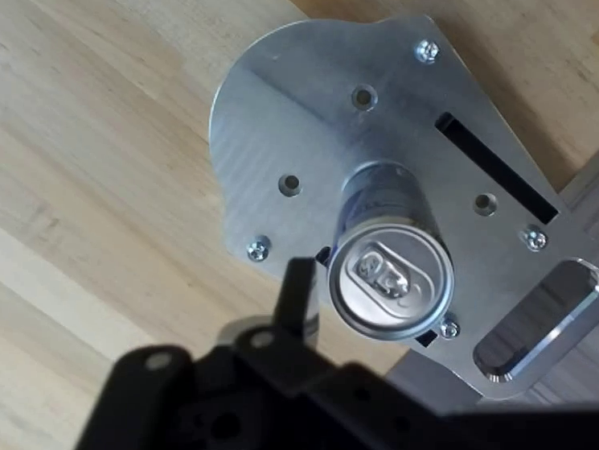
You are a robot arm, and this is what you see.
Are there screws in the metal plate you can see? Yes, there are several screws in the metal plate.
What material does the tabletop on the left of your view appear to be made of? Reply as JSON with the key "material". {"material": "wood"}
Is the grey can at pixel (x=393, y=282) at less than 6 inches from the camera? No.
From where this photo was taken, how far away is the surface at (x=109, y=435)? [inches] 3.7 inches.
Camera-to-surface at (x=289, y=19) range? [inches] 13.8 inches.
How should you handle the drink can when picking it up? Grip gently; avoid denting it.
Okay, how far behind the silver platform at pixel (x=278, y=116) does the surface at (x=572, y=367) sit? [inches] 31.1 inches.
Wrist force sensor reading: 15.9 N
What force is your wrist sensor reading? My wrist force sensor is reading 15.9 N.
